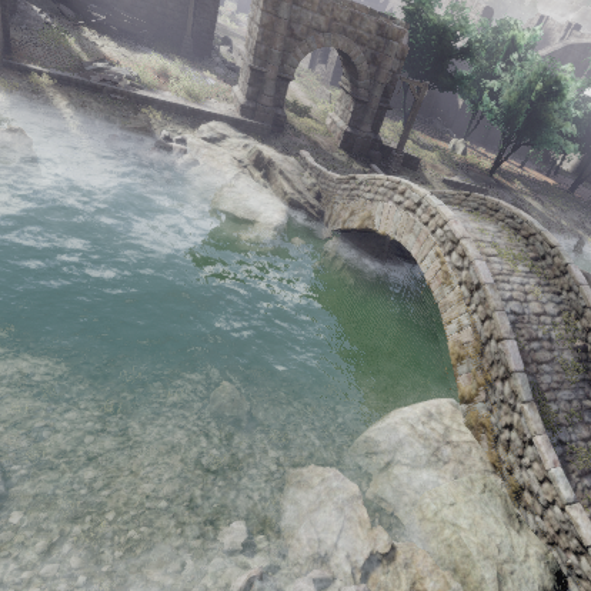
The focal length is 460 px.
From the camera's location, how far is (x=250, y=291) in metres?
15.6

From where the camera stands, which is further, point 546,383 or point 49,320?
point 49,320

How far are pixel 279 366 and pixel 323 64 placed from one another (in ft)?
122

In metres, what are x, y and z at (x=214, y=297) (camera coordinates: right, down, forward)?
(-2.50, 0.12, 14.81)

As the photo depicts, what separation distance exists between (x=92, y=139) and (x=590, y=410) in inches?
772

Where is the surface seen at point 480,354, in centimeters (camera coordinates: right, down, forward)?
(446, 144, 1053)

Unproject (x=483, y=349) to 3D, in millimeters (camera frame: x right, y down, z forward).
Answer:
(4524, 1301, 10538)

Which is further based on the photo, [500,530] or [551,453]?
[551,453]

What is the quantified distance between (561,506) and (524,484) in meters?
0.90

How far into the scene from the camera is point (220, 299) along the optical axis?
14828 millimetres

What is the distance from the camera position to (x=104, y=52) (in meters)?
24.0

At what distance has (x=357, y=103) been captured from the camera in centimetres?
2481

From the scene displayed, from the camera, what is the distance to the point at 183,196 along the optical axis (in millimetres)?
18560

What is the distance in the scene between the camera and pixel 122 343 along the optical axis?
12016mm

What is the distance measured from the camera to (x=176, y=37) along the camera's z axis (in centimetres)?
3093

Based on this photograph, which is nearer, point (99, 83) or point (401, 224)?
point (401, 224)

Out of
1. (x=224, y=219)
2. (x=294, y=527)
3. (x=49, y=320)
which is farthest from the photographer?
(x=224, y=219)

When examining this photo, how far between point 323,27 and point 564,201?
2663cm

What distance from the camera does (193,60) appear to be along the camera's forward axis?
30.5 m

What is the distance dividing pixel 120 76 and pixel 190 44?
939 cm

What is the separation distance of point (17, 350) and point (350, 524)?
8.37 m

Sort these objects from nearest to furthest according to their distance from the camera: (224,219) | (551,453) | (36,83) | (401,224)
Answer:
(551,453) → (401,224) → (224,219) → (36,83)

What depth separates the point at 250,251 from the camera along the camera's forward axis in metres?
17.2
